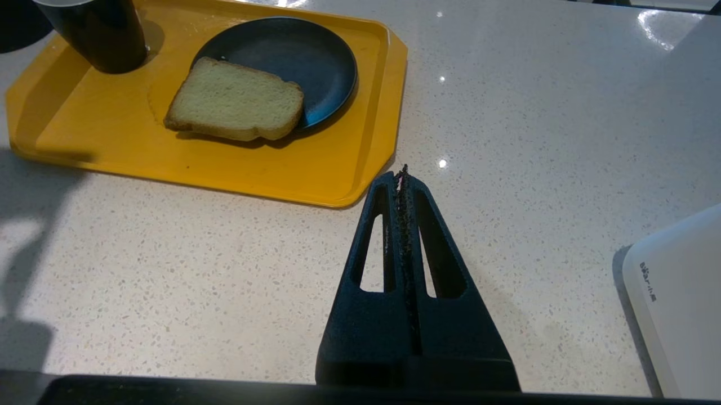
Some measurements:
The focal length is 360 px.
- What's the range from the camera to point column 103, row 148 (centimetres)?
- About 40.0 centimetres.
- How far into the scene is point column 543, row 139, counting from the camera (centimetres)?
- About 43.4 centimetres.
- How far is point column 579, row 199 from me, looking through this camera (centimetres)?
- About 39.9 centimetres.
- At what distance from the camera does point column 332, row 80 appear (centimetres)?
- About 45.0 centimetres.
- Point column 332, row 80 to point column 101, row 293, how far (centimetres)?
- About 33.0 centimetres.
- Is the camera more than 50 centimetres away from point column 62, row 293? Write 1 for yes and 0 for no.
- 0
